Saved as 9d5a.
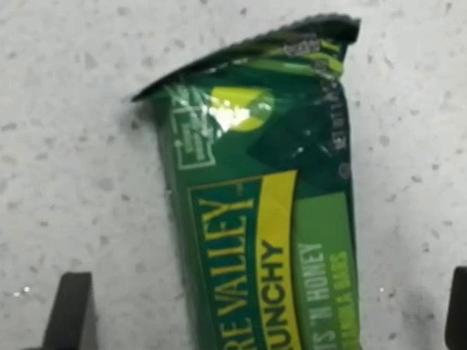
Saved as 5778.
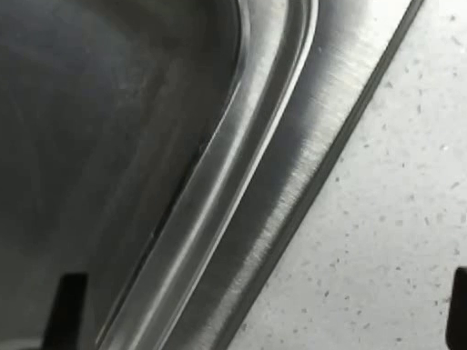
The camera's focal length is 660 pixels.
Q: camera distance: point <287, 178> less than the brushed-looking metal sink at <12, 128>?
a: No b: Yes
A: b
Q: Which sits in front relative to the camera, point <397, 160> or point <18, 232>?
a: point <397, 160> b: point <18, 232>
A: a
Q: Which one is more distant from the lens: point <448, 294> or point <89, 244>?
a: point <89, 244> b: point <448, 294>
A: a
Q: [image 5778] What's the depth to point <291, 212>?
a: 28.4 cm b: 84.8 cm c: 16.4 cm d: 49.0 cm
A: a
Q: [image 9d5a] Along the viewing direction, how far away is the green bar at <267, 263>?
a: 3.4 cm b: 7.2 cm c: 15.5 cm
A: c
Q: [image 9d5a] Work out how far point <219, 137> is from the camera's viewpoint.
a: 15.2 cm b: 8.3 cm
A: a
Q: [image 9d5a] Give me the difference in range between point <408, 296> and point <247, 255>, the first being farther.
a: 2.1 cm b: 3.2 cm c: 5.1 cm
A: b
